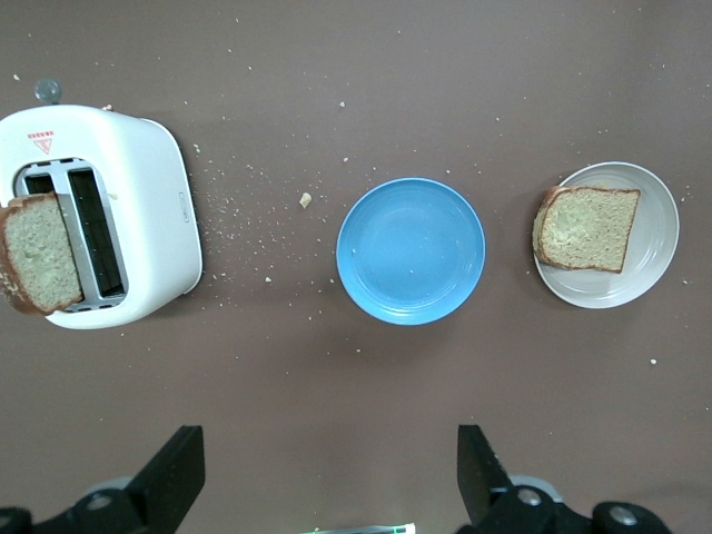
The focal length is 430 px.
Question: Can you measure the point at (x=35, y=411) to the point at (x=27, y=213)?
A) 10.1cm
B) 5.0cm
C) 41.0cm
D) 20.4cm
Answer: C

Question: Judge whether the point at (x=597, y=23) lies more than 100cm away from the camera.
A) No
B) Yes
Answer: A

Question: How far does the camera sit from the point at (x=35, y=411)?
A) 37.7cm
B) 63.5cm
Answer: B

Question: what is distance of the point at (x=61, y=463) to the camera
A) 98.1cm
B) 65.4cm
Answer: B

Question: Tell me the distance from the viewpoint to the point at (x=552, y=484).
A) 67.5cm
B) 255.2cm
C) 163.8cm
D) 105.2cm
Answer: A

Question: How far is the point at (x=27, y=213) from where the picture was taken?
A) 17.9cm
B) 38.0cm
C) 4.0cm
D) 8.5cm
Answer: B

